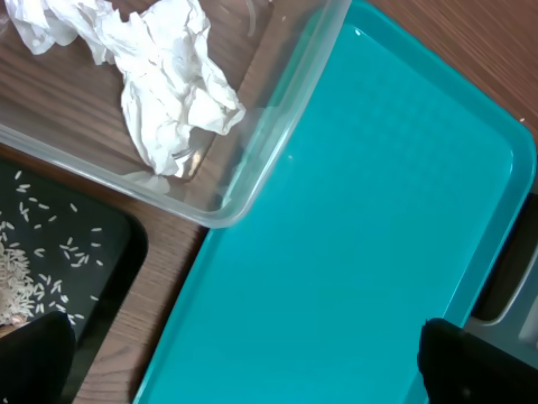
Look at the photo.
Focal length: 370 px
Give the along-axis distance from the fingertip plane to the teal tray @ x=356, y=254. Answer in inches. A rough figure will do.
9 inches

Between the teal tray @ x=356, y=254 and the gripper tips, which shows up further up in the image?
the teal tray @ x=356, y=254

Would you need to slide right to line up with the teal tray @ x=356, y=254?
yes

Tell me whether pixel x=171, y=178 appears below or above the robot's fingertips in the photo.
above

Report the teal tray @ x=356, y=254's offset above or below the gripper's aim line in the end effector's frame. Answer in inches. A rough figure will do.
5 inches down

